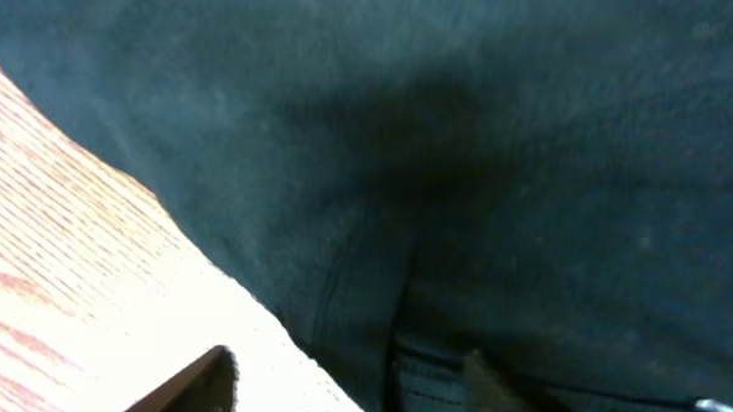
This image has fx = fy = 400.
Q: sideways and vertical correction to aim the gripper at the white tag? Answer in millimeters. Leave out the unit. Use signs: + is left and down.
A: -83, 6
